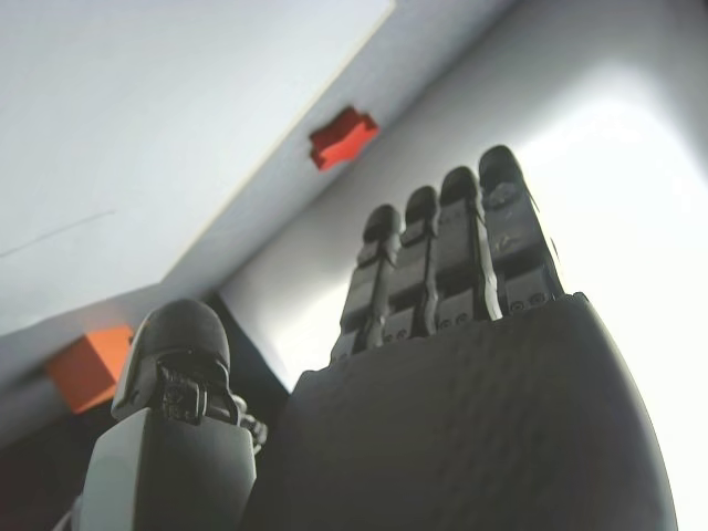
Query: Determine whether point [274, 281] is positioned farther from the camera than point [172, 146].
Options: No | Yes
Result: Yes
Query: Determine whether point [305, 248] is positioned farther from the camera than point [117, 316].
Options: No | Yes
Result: Yes
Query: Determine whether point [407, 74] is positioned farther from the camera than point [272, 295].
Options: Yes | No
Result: No
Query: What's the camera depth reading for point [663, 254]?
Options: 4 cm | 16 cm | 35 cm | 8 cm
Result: 35 cm
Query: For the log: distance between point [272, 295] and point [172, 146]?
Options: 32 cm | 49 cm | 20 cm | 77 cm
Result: 32 cm
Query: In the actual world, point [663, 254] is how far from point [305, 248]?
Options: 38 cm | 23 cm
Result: 38 cm
